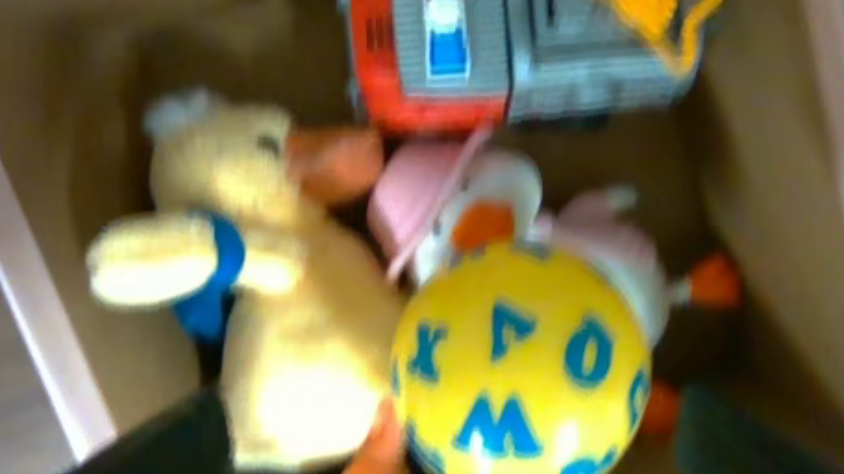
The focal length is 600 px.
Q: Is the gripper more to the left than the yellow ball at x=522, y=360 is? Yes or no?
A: Yes.
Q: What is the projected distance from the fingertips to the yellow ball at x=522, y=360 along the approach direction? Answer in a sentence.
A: In the pointing direction, the distance still to close between the jaws and the yellow ball at x=522, y=360 is 3.2 cm.
